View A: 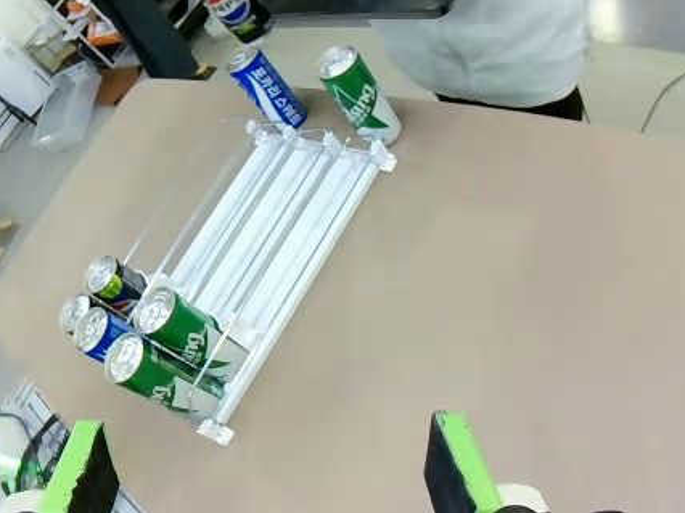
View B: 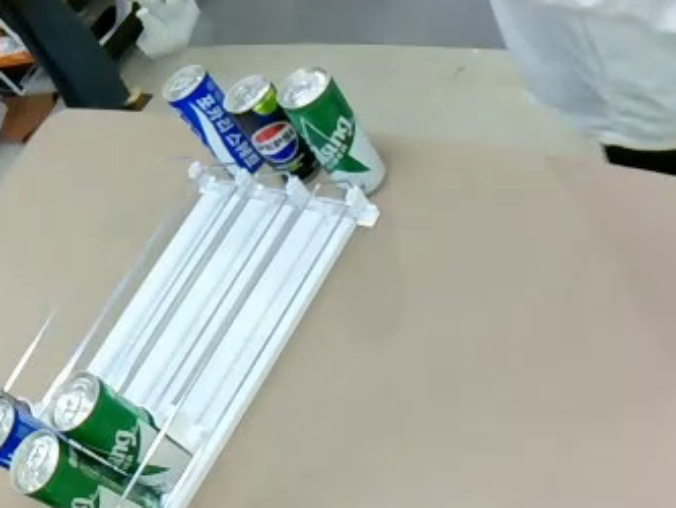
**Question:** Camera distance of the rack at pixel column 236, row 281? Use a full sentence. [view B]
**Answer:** The distance from the camera to the rack at pixel column 236, row 281 is 74.6 centimetres.

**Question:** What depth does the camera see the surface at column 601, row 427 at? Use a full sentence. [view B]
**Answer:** The z-distance from the camera to the surface at column 601, row 427 is 49.7 centimetres.

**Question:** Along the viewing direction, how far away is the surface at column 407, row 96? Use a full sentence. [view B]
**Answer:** Seen from the camera, the surface at column 407, row 96 lies at a depth of 220.5 centimetres.

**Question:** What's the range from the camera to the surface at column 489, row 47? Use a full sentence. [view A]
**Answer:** From the lens, the surface at column 489, row 47 is about 73.6 centimetres away.

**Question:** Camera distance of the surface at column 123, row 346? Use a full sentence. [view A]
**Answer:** From the lens, the surface at column 123, row 346 is about 49.8 centimetres away.

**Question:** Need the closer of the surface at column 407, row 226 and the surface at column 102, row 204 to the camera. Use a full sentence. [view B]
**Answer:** Measured from the camera, the closer of the surface at column 407, row 226 and the surface at column 102, row 204 is the surface at column 407, row 226.

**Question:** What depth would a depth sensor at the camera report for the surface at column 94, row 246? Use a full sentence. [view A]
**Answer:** The distance from the camera to the surface at column 94, row 246 is 102.5 centimetres.

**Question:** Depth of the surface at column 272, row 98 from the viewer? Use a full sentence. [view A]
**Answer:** Seen from the camera, the surface at column 272, row 98 lies at a depth of 73.4 centimetres.

